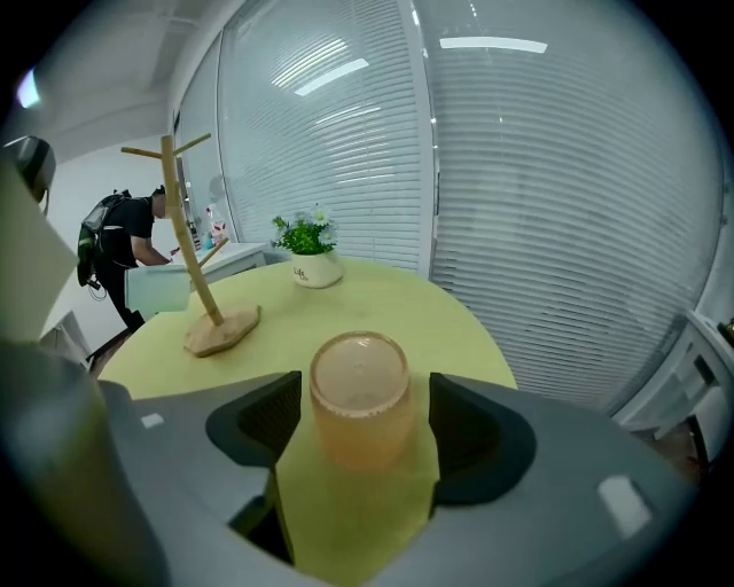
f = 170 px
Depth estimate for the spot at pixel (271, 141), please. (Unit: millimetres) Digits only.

522

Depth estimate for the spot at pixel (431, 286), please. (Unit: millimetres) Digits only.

366

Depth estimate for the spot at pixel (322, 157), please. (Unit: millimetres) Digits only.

475

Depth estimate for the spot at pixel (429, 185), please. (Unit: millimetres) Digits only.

356

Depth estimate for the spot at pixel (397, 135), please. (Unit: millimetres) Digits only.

356

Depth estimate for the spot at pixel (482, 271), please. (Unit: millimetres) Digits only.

404

